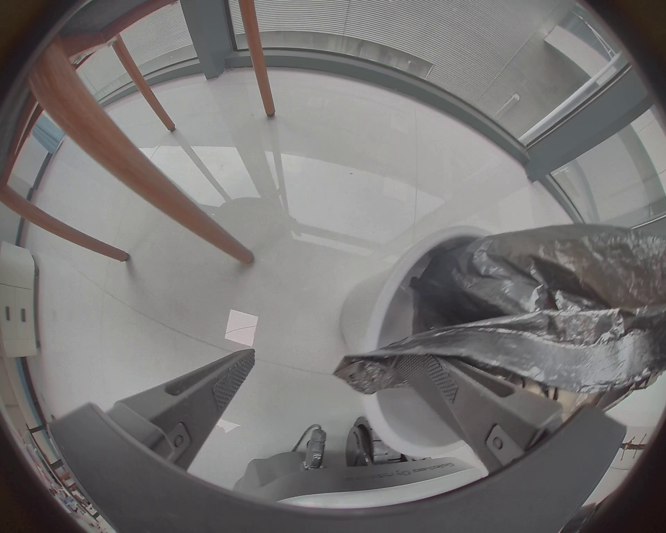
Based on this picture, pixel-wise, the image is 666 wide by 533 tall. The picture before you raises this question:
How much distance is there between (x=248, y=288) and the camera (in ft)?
1.126

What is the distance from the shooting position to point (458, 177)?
0.451 meters

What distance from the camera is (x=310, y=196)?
1.264ft

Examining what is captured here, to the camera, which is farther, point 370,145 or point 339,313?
point 370,145

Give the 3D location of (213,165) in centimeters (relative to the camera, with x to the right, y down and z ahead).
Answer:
(-30.4, -25.8, 37.1)

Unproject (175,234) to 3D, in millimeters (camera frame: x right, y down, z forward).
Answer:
(-372, -76, 338)

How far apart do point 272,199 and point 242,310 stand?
0.245 m

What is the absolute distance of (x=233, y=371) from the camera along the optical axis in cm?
7.4

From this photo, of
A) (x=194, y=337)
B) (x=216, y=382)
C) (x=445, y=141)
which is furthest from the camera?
(x=445, y=141)

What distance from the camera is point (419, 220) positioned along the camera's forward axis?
408mm

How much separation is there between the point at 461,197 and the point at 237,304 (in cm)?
64.2

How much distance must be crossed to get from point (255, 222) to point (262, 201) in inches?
2.07

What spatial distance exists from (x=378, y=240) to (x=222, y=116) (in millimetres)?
596

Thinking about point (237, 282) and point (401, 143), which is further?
point (401, 143)

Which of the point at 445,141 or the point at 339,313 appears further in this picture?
the point at 445,141

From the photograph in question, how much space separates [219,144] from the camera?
381 mm

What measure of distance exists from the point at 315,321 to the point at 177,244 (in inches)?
14.32

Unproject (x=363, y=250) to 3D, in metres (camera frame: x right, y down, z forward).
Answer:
(0.065, -0.033, 0.380)

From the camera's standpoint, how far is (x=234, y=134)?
1.279 ft

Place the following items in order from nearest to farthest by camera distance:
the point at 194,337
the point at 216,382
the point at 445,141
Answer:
1. the point at 216,382
2. the point at 194,337
3. the point at 445,141

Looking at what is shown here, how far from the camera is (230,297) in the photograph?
33.6 cm

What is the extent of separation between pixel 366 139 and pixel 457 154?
333mm

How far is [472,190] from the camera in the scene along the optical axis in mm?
451
